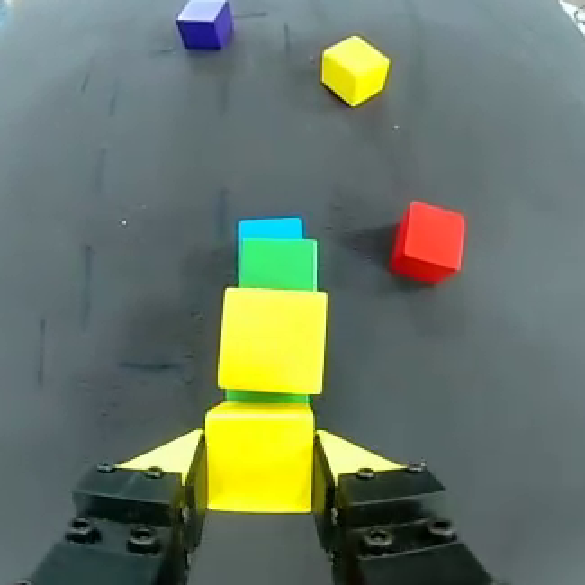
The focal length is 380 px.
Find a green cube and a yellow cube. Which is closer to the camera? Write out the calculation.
Green cube: at (274, 265), depth ≈ 14.5 cm
Yellow cube: at (270, 328), depth ≈ 11.4 cm
Comparison: 11.4 < 14.5
Answer: yellow cube
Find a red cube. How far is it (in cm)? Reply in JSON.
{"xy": [431, 234], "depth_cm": 17.2}
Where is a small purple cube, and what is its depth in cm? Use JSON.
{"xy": [207, 18], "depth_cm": 21.4}
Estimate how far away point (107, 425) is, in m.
0.198
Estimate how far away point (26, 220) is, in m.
0.230
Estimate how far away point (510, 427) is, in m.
0.175
